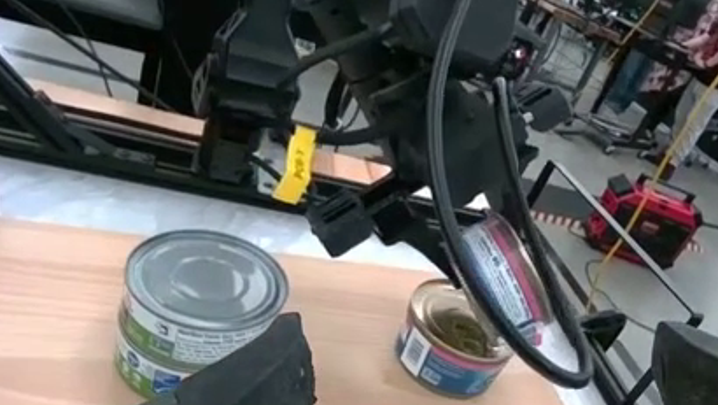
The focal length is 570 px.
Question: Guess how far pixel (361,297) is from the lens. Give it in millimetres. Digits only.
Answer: 465

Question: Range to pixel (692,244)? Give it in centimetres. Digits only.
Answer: 328.1

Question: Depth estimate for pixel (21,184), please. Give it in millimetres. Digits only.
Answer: 528

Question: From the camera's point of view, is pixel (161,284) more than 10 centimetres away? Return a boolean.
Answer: True

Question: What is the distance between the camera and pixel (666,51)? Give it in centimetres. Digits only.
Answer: 396.6

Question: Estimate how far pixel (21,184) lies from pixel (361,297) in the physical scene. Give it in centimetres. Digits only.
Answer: 30.8

